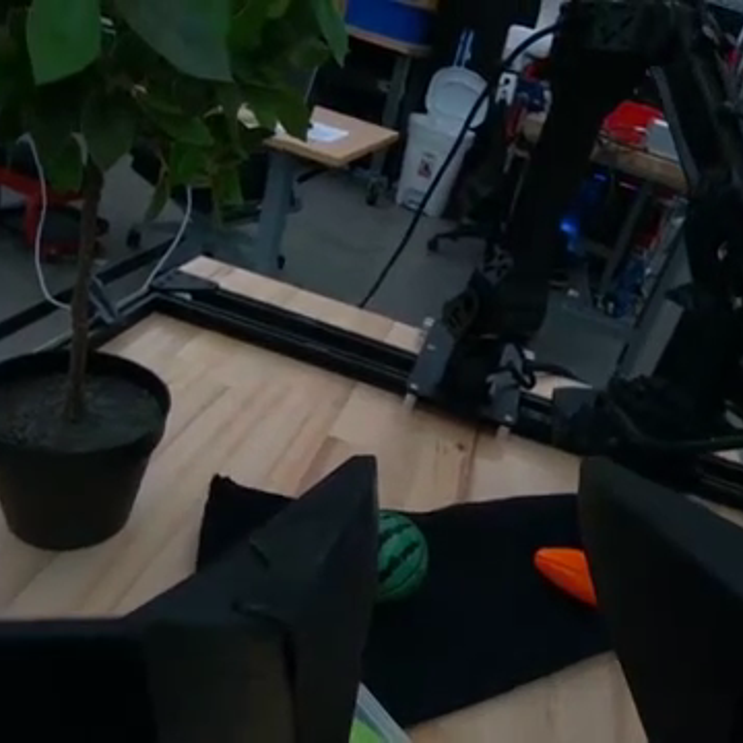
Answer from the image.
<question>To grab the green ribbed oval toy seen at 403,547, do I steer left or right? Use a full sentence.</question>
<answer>Relative to the gripper, the green ribbed oval toy seen at 403,547 is on the left.</answer>
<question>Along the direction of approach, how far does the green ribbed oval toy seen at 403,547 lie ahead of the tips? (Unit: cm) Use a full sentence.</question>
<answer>Along the tool axis, the green ribbed oval toy seen at 403,547 sits beyond the tool tip by 29.4cm.</answer>
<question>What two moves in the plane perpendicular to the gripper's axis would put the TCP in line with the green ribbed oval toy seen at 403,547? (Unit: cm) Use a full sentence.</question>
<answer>To line the gripper up with the green ribbed oval toy seen at 403,547 in its own frame, it should move 2.2cm to the left and 21.0cm down.</answer>
